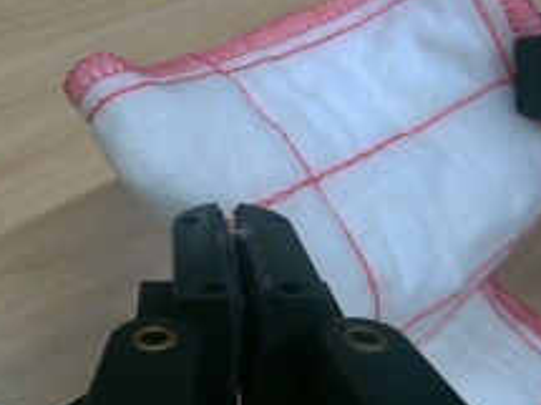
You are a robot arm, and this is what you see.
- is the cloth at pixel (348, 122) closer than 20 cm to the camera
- yes
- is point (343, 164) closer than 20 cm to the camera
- yes
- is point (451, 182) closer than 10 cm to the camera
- no
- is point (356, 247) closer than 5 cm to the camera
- no
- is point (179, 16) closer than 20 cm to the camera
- no
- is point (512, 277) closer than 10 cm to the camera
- no
